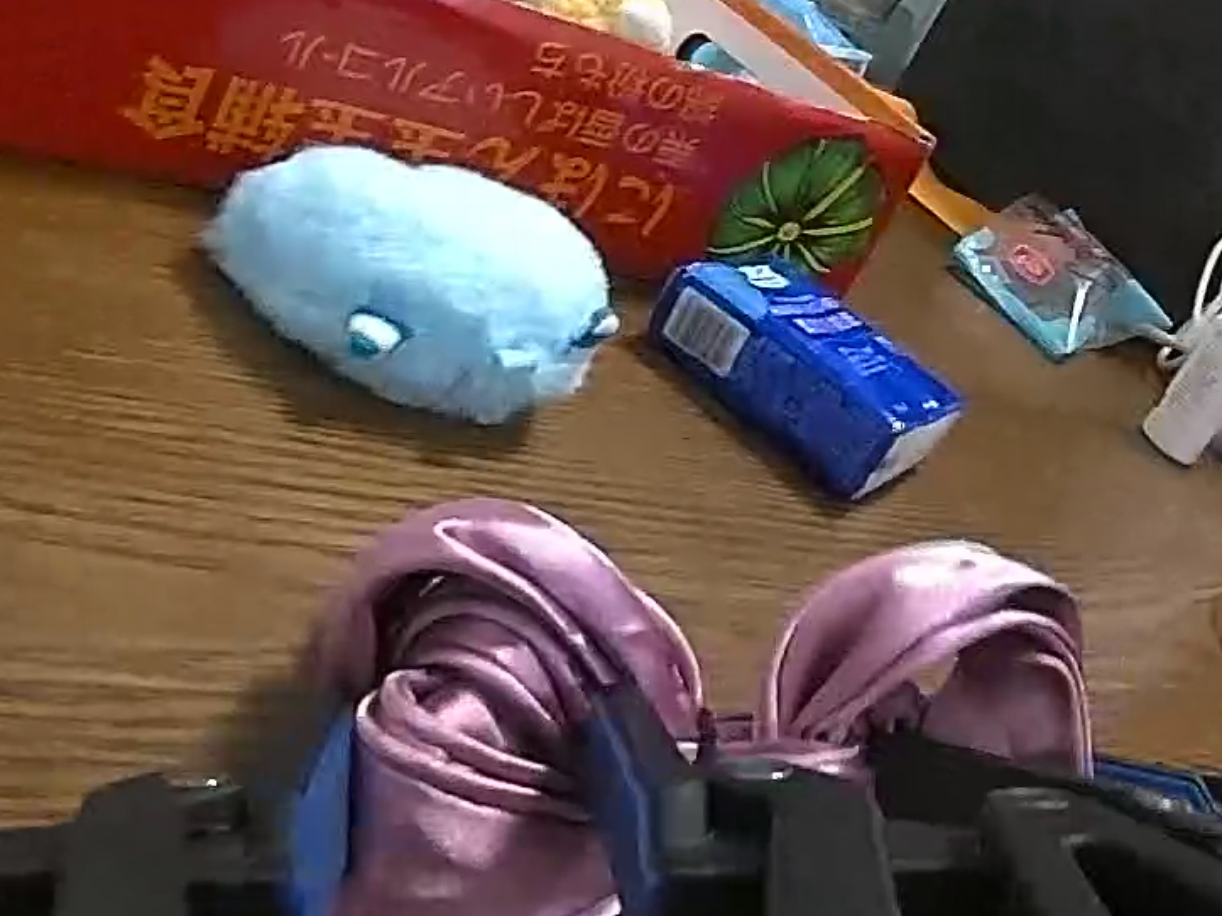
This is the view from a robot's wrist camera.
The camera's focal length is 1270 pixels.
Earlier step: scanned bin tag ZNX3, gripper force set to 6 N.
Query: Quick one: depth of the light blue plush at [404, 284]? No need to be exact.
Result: 24 cm.
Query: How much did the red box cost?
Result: Can't tell from the photo.
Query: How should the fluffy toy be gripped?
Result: Gently, around its middle.
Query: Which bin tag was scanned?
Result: The scanned bin tag was ZNX3.
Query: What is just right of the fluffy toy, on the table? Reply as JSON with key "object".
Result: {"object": "blue package with a barcode"}
